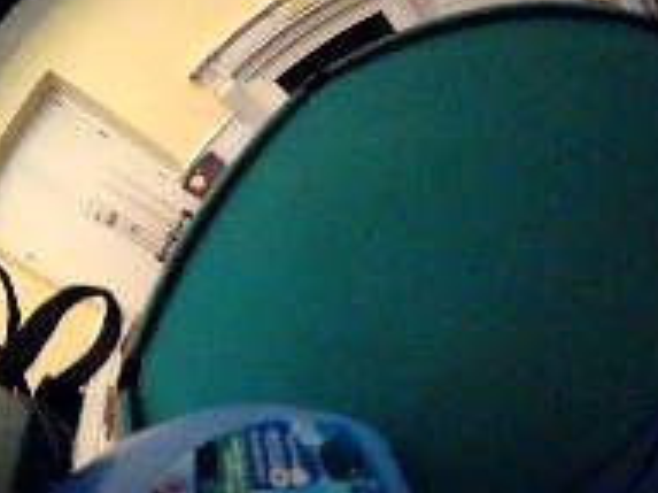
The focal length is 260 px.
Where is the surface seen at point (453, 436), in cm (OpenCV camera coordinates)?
(7.4, 10.2, 11.4)

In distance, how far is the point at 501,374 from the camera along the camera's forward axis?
12.1 centimetres

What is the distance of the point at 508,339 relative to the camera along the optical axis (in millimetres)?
131

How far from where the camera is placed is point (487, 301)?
153 millimetres

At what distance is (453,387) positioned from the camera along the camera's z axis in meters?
0.133

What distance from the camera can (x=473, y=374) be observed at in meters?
0.130

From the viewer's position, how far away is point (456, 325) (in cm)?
15.7

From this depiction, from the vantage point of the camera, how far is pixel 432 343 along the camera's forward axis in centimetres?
15.9

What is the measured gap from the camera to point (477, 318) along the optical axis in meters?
0.151

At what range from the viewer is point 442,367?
0.144 m
